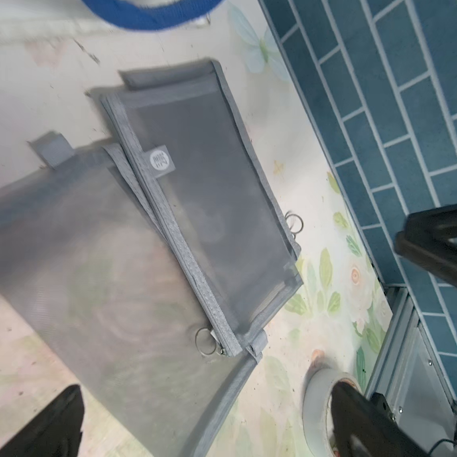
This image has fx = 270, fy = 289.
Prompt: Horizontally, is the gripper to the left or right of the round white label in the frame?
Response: right

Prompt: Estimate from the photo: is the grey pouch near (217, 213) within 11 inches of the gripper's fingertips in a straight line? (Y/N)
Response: Y

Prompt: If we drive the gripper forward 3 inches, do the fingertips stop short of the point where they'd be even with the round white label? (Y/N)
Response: Y

